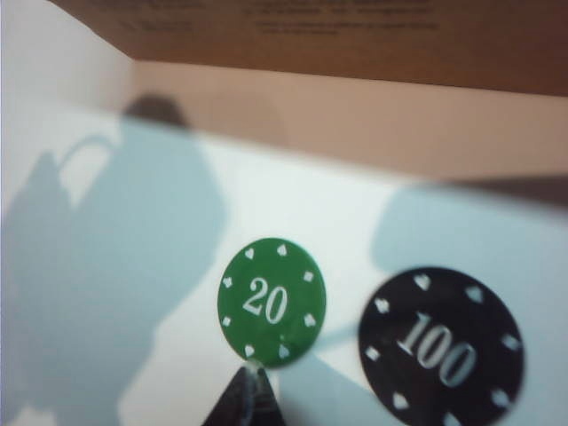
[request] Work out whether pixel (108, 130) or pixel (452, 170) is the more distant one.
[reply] Pixel (108, 130)
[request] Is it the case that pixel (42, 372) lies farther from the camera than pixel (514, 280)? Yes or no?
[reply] Yes
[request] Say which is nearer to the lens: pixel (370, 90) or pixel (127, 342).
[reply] Pixel (370, 90)
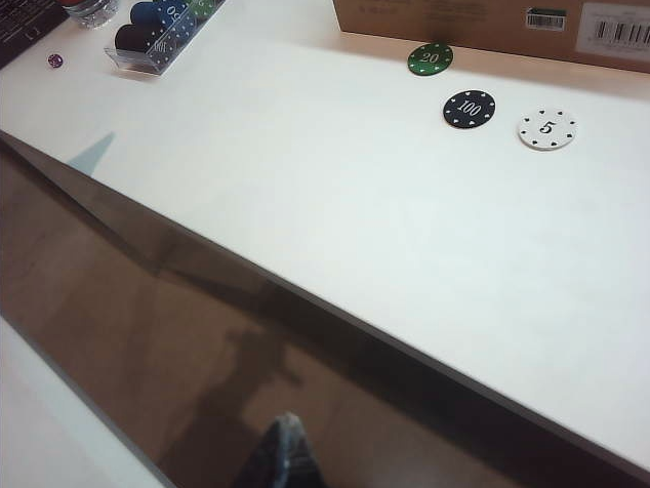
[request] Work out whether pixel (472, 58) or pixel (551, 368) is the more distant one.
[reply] Pixel (472, 58)
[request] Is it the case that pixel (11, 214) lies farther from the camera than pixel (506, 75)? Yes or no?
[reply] Yes
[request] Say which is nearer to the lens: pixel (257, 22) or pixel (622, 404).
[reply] Pixel (622, 404)
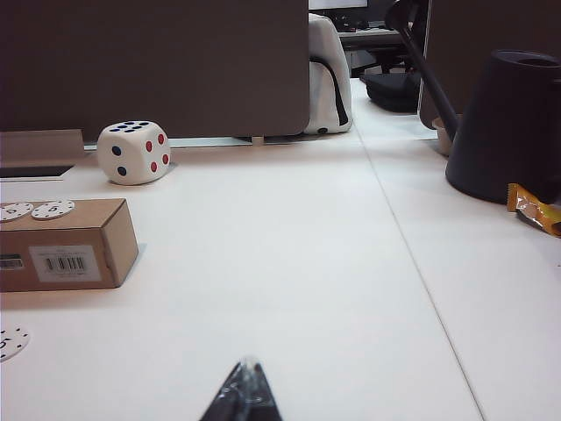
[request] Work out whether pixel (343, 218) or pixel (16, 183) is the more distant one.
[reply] Pixel (16, 183)
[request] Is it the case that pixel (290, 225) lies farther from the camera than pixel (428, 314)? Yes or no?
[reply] Yes
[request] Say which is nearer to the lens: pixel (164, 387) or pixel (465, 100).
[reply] Pixel (164, 387)
